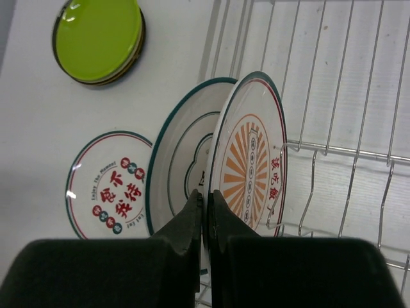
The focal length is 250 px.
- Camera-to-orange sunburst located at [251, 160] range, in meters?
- 0.196 m
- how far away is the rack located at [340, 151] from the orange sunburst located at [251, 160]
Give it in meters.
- 0.154 m
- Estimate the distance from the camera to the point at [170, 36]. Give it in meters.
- 0.378 m
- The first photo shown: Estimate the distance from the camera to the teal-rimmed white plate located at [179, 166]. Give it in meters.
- 0.198 m
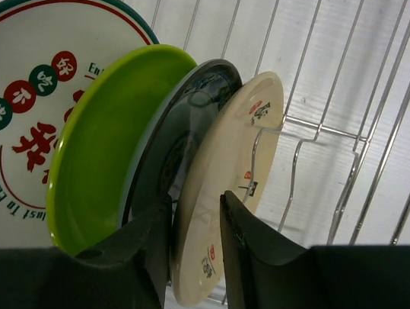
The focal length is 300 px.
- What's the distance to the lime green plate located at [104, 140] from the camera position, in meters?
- 0.151 m
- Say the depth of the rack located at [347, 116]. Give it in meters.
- 0.256 m
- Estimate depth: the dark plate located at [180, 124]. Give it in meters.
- 0.159 m
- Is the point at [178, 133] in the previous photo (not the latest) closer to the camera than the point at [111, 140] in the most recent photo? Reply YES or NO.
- NO
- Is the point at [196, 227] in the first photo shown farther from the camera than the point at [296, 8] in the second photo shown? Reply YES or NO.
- NO
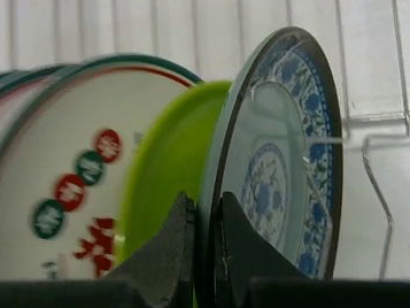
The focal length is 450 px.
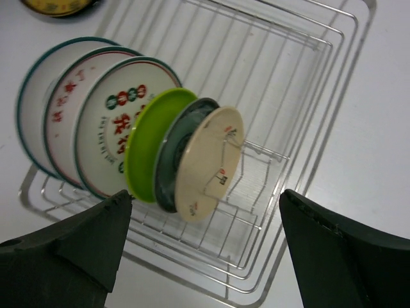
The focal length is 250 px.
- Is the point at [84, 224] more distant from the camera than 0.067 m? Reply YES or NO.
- YES
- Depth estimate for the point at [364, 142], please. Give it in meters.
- 0.380 m
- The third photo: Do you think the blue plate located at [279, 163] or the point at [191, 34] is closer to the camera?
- the blue plate located at [279, 163]
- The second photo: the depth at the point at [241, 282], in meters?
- 0.075 m
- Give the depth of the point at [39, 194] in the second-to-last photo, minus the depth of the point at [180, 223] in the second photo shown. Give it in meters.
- 0.049 m
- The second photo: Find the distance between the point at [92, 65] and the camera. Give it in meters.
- 0.171 m
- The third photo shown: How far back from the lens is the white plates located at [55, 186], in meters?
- 0.185 m
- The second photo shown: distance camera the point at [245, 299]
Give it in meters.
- 0.068 m
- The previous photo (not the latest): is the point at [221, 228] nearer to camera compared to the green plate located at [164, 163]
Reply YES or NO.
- YES
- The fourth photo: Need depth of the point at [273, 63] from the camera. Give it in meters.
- 0.404 m
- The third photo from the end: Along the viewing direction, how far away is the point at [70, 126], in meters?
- 0.128 m
